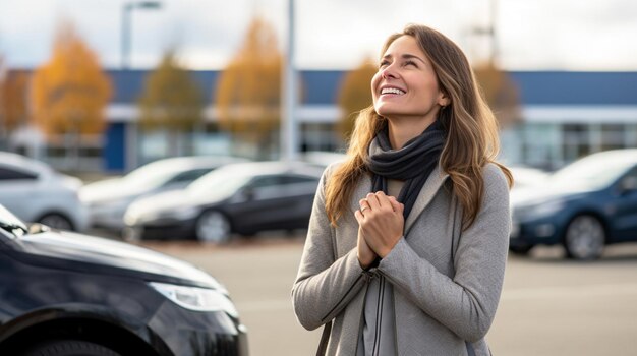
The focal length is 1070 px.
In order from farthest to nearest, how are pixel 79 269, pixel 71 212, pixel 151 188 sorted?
pixel 151 188 > pixel 71 212 > pixel 79 269

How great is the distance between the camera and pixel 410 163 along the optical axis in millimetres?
2684

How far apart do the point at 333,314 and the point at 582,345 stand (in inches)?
227

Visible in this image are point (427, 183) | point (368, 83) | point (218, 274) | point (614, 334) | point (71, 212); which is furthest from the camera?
point (368, 83)

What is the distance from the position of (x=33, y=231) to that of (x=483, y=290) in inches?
116

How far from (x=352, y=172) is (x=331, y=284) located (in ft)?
0.99

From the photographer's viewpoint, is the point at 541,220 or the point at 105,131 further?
the point at 105,131

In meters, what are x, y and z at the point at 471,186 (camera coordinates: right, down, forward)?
(0.38, 0.02, 2.67)

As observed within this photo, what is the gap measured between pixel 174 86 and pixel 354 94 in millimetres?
7689

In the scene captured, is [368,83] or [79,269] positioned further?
[368,83]

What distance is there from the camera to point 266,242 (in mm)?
18234

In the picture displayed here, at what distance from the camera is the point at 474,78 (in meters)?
2.84

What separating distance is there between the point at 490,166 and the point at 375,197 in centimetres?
34

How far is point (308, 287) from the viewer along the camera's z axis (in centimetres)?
279

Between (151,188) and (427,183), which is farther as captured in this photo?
(151,188)

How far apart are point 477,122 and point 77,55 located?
43.6m

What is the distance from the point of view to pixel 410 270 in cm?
258

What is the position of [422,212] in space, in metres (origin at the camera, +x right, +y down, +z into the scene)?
(0.26, 0.09, 2.68)

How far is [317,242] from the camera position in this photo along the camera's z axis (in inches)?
112

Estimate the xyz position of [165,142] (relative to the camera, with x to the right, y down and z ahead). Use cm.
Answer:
(-702, -161, 4919)

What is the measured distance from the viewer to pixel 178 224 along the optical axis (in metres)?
18.0

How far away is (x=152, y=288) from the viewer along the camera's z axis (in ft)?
15.1

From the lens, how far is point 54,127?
147ft
